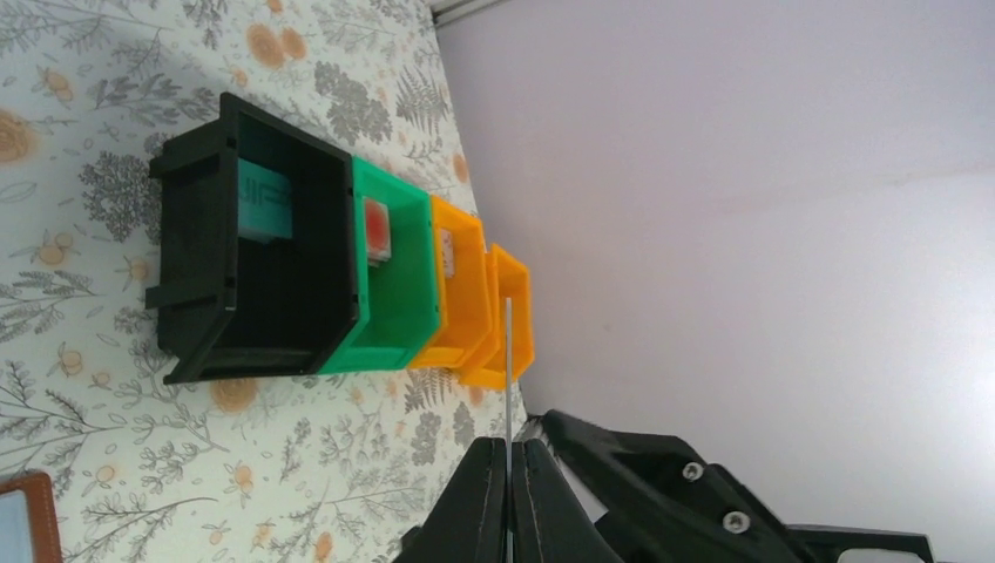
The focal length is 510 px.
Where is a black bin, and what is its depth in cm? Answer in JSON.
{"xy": [250, 298], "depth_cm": 40.1}
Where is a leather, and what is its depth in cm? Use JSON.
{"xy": [35, 483], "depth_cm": 26.1}
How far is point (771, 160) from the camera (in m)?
0.725
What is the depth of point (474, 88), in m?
0.857
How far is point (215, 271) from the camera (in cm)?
30.0
